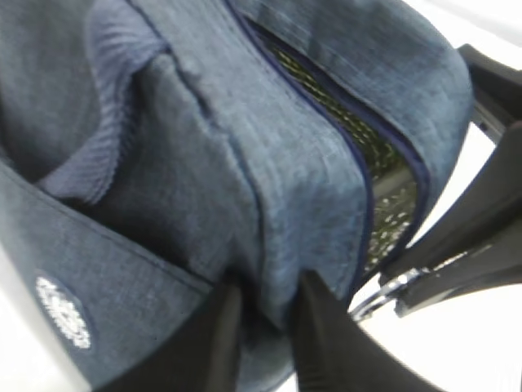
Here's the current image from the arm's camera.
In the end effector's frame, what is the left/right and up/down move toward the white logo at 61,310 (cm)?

You'd move 8.2 cm to the left and 2.9 cm down.

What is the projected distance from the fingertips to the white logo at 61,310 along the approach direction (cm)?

Something like 3.2 cm.

